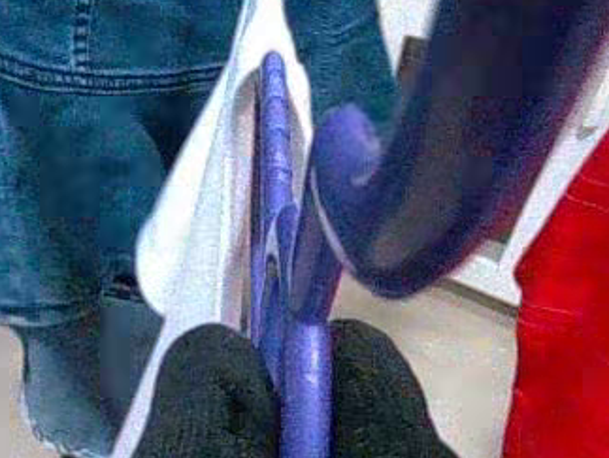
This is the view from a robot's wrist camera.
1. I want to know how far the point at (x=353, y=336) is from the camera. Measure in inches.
I'd estimate 3.2in.
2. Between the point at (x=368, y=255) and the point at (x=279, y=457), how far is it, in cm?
Roughly 2.2cm in a straight line.
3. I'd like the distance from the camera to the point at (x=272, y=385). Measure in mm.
The point at (x=272, y=385) sits about 78mm away.
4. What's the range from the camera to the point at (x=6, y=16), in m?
0.305m or so.
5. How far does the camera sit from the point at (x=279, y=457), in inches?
2.8in.
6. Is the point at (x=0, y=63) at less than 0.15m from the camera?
No
